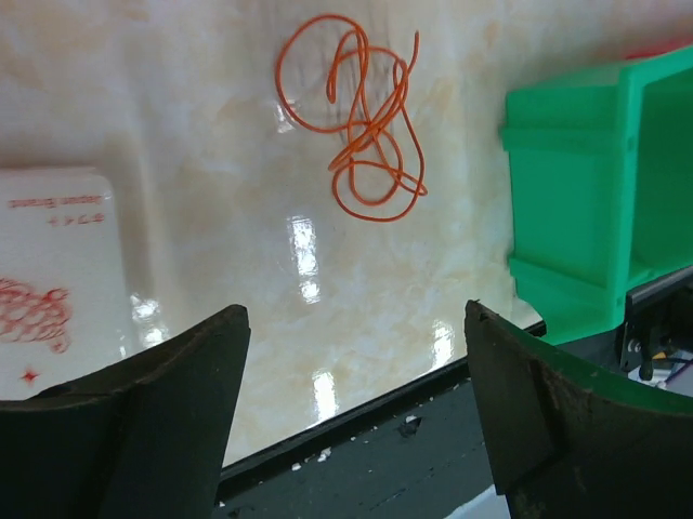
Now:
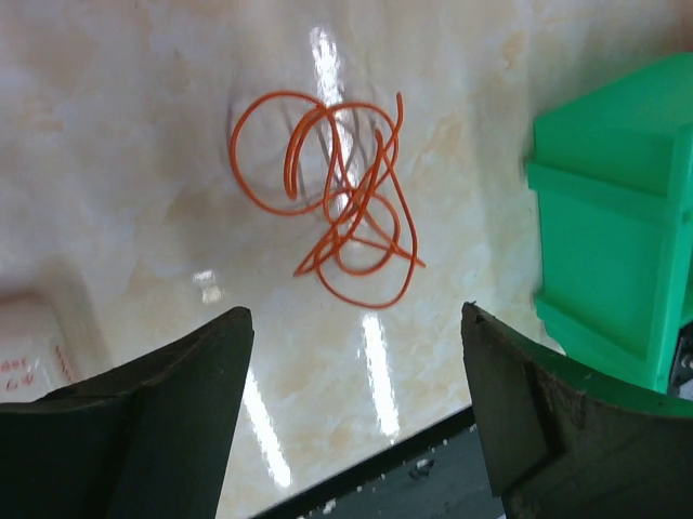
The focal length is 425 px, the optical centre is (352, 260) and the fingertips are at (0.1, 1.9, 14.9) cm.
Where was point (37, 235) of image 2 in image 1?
[109, 109]
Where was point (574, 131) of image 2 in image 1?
[539, 96]
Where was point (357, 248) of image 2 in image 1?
[369, 178]
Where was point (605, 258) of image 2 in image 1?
[567, 201]
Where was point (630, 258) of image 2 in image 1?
[588, 193]
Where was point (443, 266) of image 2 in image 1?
[435, 212]
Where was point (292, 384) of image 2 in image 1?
[303, 307]
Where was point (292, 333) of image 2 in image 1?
[308, 252]
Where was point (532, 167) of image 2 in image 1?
[505, 131]
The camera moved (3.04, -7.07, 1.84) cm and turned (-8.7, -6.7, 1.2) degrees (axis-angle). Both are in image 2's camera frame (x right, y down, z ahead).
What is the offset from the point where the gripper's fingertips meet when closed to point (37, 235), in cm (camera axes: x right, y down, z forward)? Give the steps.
Same point in image 1: (109, 109)
Lens distortion: small
With the camera's turn undone = (109, 109) rotated by (8.7, 6.7, -1.2) degrees = (154, 48)
Disparity in y = 48 − 235 = -187 px
Pixels from centre = 48 − 260 = -212 px
Depth = (focal length × move down − pixels from centre × move ahead) ÷ disparity = (425 × (-7.07) − (-212) × 1.84) ÷ (-187) = (-3004.75 − (-390.08)) ÷ (-187) = -2614.67 ÷ (-187) = 14.0 cm
Right of the camera = (x − centre x) × depth ÷ focal length = (37 − 352) × 14.0 ÷ 425 = -10.4 cm
Down from the camera = (y − centre y) × depth ÷ focal length = (235 − 260) × 14.0 ÷ 425 = -0.8 cm
From the fingertips = (right, down, depth) − fingertips = (-10.4, -0.8, 14.0) − (0.1, 1.9, 14.9) = (-10.5, -2.7, -0.9) cm
Between the fingers? no
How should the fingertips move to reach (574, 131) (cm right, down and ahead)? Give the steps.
Same point in image 1: (539, 96)
Lens distortion: small
With the camera's turn undone = (539, 96) rotated by (8.7, 6.7, -1.2) degrees = (615, -3)
Disparity in y = -3 − 131 = -134 px
Pixels from centre = -3 − 260 = -263 px
Depth = (focal length × move down − pixels from centre × move ahead) ÷ disparity = (425 × (-7.07) − (-263) × 1.84) ÷ (-134) = (-3004.75 − (-483.92)) ÷ (-134) = -2520.83 ÷ (-134) = 18.8 cm
Right of the camera ≈ 10.0 cm
Down from the camera ≈ -5.8 cm
From the fingertips = (right, down, depth) − fingertips = (10.0, -5.8, 18.8) − (0.1, 1.9, 14.9) = (9.9, -7.7, 3.9) cm
Between the fingers? no
